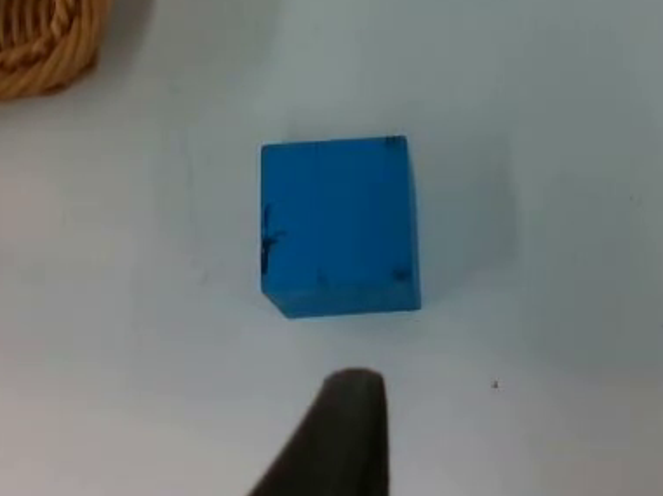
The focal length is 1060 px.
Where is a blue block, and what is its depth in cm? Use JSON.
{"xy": [336, 197], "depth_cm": 34.6}
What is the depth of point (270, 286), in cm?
33.7
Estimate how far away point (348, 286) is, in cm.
33.8
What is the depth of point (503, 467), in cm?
36.2
